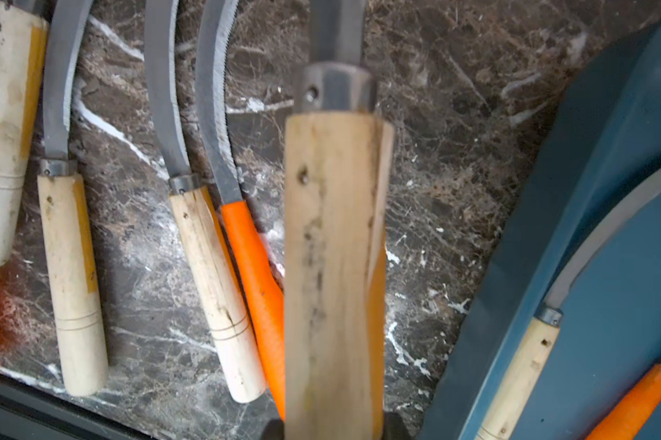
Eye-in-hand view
**Question:** What is the true length of the wooden handle at pixel (61, 190), not its size in pixels (mm)? A rough figure will do. Say it as you would aloud.
**Answer:** One hundred twenty-six millimetres

